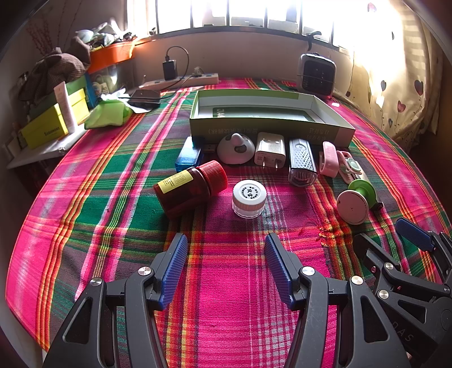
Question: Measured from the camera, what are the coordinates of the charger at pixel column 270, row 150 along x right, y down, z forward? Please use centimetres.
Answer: 4.7, -4.4, 17.2

